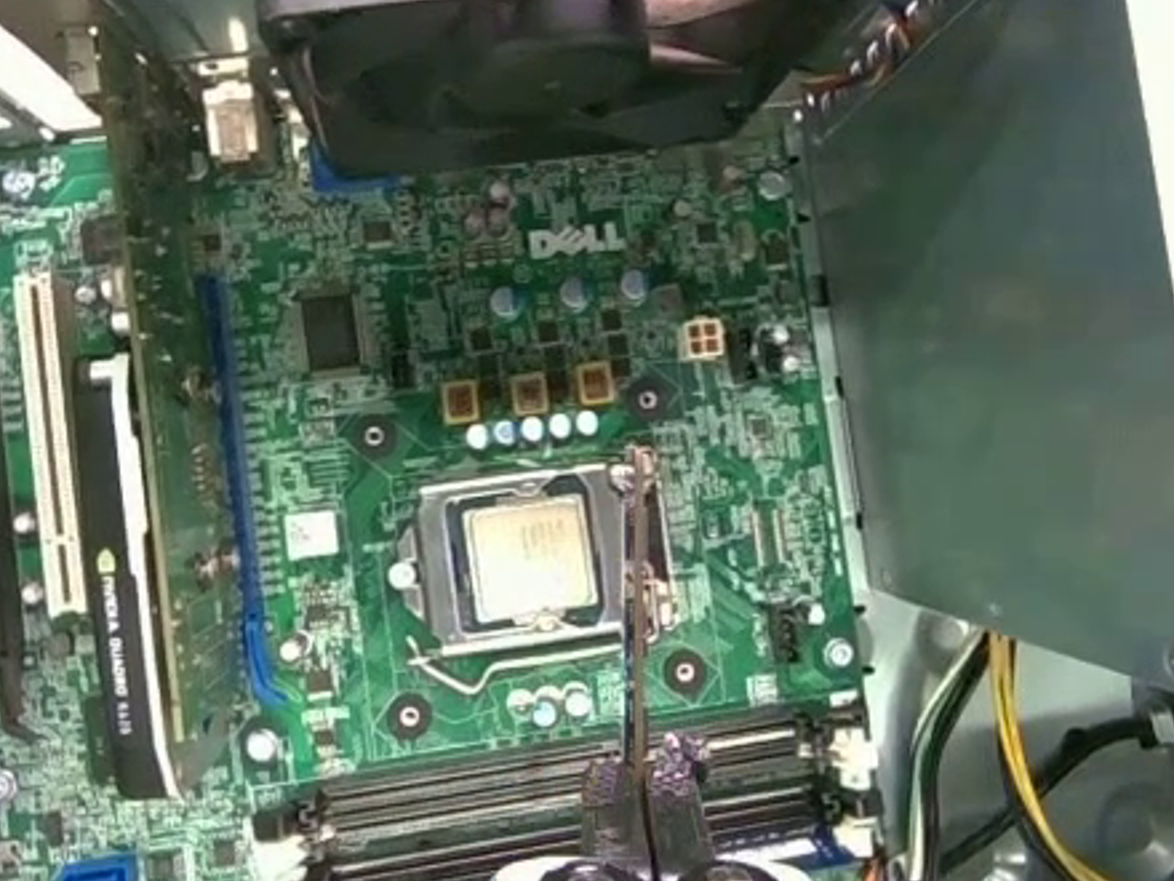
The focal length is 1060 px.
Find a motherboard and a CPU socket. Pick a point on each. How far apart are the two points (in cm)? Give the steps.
Motherboard: pixel (289, 505), depth ~ 28.1 cm
CPU socket: pixel (518, 553), depth ~ 28.0 cm
Gap in the image plane ~ 6.2 cm
Depth gap = 28.1 - 28.0 = 0.1 cm
Straight-line distance = sqrt(gap in the image plane**2 + depth gap**2) = sqrt(6.2**2 + 0.1**2) = 6.2 cm
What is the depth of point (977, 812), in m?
0.304
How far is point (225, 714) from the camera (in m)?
0.253
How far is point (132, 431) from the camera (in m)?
0.210
